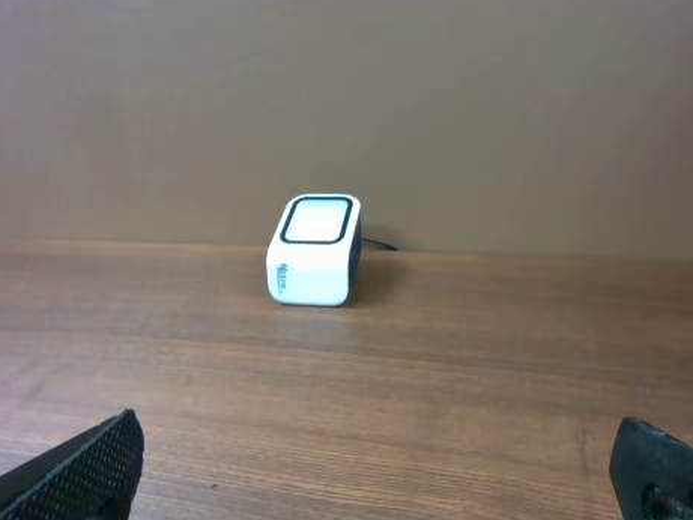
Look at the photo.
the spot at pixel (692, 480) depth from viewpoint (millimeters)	68
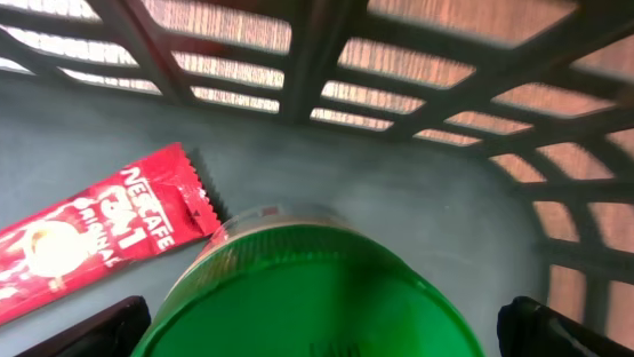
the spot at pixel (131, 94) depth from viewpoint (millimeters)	123
